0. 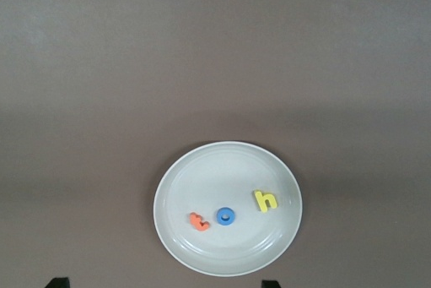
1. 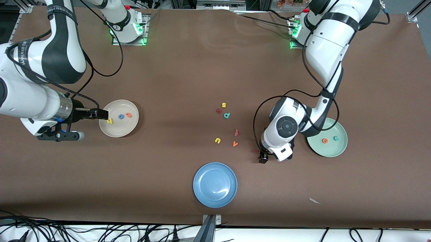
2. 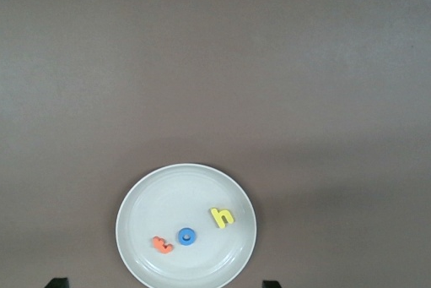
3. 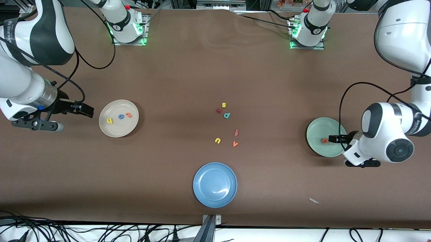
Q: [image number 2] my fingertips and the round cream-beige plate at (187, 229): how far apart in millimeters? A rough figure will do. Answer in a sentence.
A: Distance is 317 mm.
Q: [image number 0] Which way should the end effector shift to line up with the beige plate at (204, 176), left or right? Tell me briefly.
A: Right.
